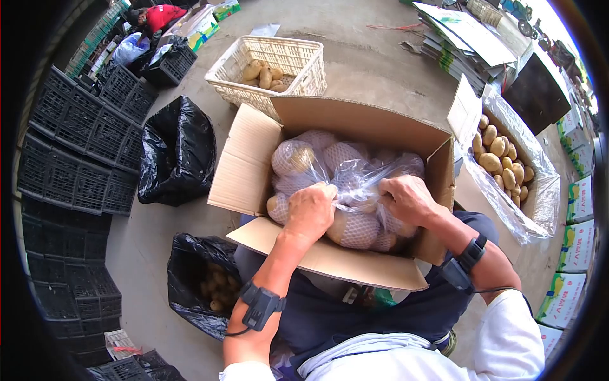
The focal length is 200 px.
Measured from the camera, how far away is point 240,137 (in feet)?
1.49

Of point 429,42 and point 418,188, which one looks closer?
point 418,188

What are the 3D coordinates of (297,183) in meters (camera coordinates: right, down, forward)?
(-0.025, -0.003, 0.475)

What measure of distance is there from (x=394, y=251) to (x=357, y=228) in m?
0.13

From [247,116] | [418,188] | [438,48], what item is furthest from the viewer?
[438,48]

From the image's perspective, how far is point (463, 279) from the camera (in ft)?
0.73

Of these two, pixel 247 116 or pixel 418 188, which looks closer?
pixel 418 188

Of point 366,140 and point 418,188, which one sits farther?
point 366,140

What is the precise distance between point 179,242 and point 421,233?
0.77 m

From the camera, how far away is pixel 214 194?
0.41 metres

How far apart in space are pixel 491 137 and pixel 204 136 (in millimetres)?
1227

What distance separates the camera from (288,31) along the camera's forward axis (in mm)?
1034

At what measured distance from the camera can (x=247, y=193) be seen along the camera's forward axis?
47.9 cm

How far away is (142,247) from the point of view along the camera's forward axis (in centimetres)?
91.5

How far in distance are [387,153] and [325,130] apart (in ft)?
0.61

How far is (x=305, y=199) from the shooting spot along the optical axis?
34.0cm

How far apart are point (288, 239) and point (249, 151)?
268mm

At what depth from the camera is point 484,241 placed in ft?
0.72

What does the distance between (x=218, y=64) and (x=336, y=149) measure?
29.50 inches

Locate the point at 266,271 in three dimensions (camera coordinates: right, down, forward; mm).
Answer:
(-68, 140, 288)

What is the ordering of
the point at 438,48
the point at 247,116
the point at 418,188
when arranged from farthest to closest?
1. the point at 438,48
2. the point at 247,116
3. the point at 418,188

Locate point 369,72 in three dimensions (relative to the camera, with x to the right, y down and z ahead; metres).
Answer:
(0.337, -0.611, 0.904)

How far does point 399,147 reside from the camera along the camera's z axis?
0.49 meters
